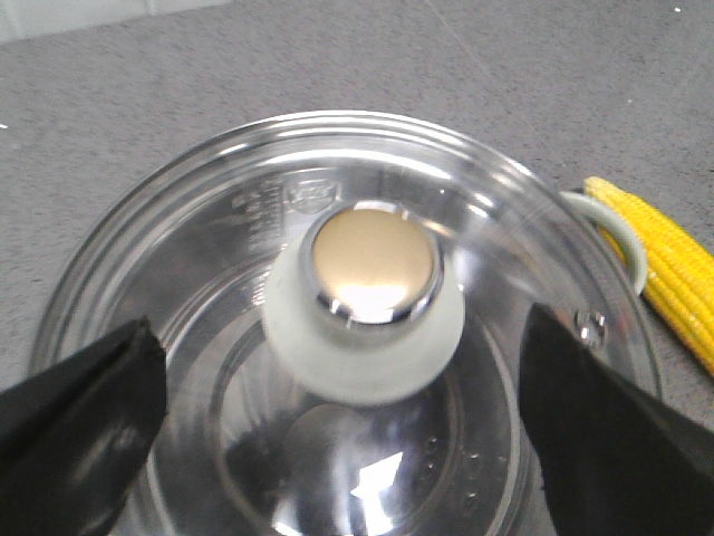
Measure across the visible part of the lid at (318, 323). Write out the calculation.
Physical size: about 23.5 cm
Endpoints: (42, 323), (643, 323)
Size in pixels = 643 - 42 = 601 px
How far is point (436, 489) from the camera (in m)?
0.276
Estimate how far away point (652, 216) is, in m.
0.391
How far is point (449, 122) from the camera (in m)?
0.487
